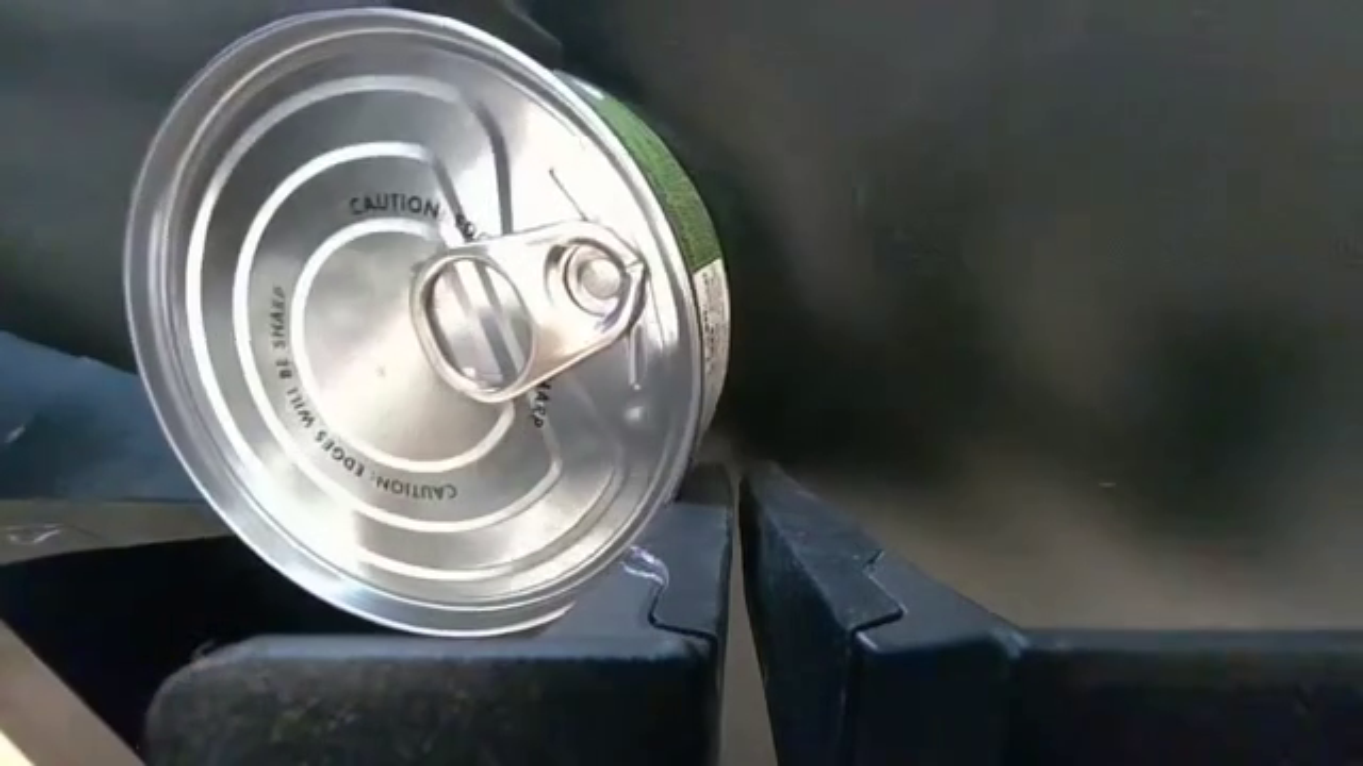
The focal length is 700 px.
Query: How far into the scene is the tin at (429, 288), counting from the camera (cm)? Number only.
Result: 10.4
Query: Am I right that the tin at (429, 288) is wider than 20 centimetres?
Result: No.
